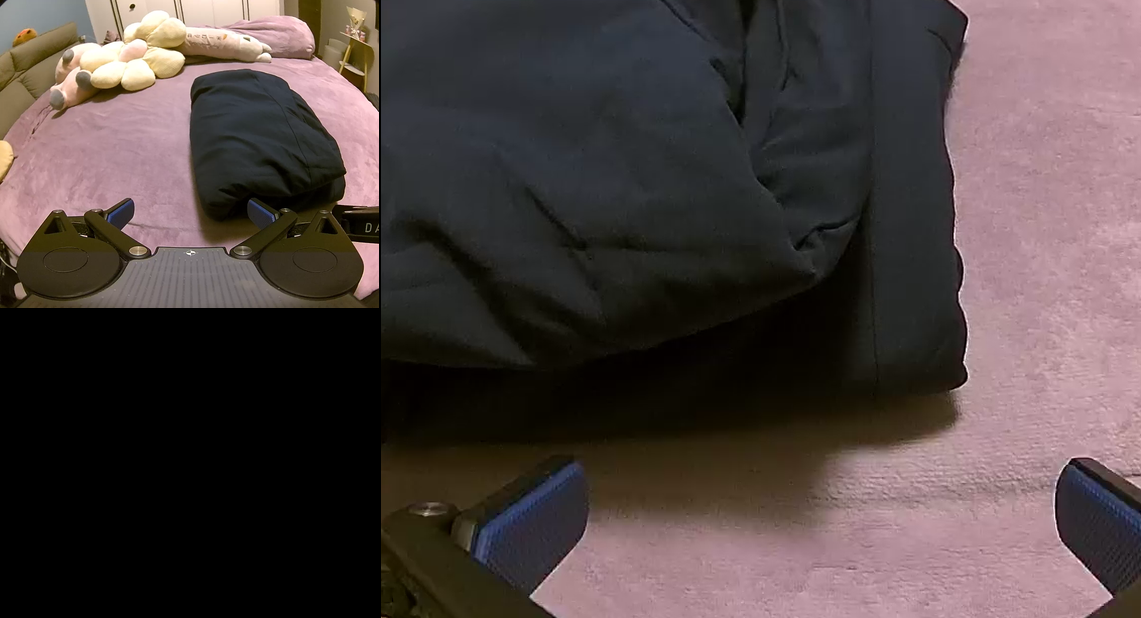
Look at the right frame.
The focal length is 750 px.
depth to the spot at (651, 551) = 25.7 centimeters
camera range to the spot at (800, 384) = 25.8 centimeters
the spot at (761, 455) to the spot at (497, 32) straight line = 18.0 centimeters
the spot at (761, 455) depth beyond the spot at (754, 224) = 7.7 centimeters
measured distance the spot at (651, 551) to the spot at (754, 224) = 13.0 centimeters
the spot at (800, 384) to the spot at (850, 62) dist = 11.7 centimeters
